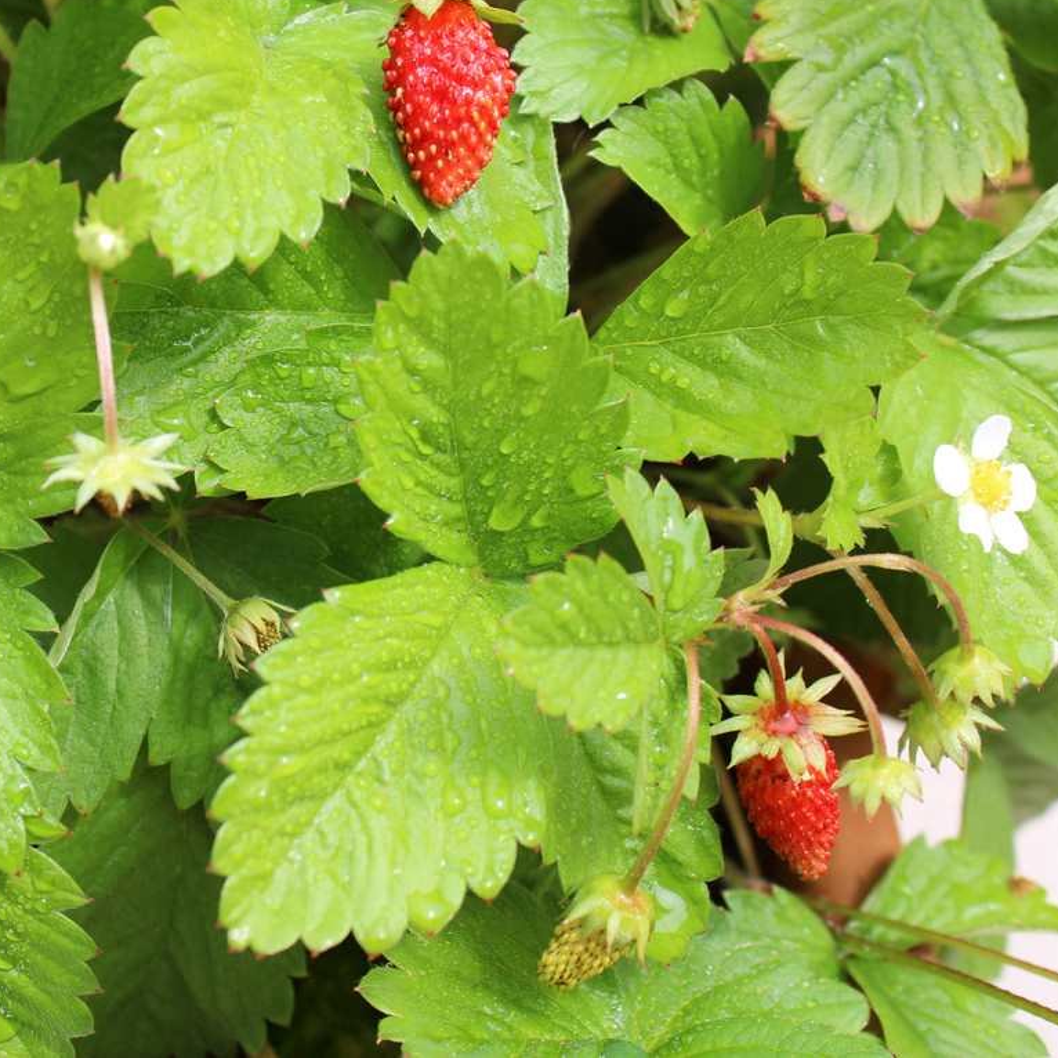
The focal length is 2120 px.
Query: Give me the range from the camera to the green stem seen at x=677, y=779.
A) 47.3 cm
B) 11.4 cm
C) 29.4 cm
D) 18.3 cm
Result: D
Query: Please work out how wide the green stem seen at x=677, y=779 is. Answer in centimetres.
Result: 0.1 cm.
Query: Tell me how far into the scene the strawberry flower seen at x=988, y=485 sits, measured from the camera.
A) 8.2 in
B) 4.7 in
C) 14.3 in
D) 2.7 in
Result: A
